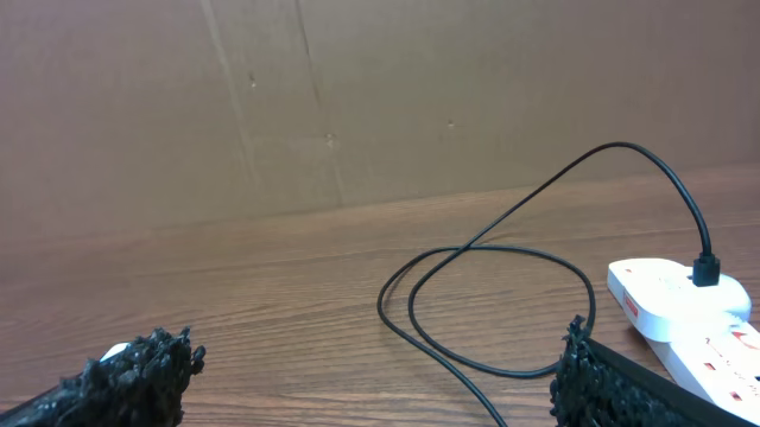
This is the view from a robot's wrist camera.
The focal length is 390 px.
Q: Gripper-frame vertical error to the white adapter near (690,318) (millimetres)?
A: Go 103 mm down.
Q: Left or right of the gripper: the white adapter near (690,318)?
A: Looks like right.
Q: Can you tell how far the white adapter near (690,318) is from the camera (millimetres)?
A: It's 260 mm away.
